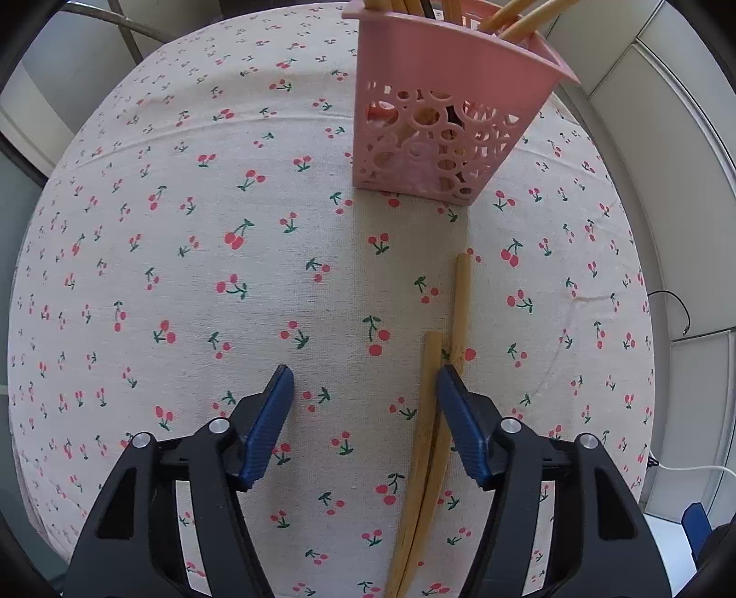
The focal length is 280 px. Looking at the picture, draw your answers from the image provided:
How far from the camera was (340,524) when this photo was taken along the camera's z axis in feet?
0.363

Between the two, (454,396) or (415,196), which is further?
(415,196)

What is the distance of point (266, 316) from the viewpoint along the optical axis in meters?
0.130

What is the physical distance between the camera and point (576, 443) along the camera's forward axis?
6.3cm

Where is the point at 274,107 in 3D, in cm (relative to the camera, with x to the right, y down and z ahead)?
(-6.6, -13.7, 16.0)

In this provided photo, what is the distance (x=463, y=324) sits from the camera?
0.442 feet

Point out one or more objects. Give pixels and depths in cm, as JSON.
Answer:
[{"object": "pink perforated holder", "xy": [442, 138], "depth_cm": 10.2}, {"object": "cherry-print tablecloth", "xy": [184, 276], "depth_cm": 13.0}]

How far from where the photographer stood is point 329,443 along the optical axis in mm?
120

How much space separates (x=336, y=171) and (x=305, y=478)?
0.539 ft

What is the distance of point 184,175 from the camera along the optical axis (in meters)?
0.143

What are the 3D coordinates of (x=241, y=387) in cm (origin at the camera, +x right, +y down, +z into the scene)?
(-6.1, 4.1, 12.2)

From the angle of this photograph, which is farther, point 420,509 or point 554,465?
point 420,509

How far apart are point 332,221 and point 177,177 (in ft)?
0.372

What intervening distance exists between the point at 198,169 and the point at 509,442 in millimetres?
211

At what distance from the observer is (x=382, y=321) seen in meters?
0.135

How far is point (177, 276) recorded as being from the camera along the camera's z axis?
130 mm

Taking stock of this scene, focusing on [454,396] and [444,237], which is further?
[444,237]

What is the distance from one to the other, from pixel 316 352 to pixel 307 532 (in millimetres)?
98
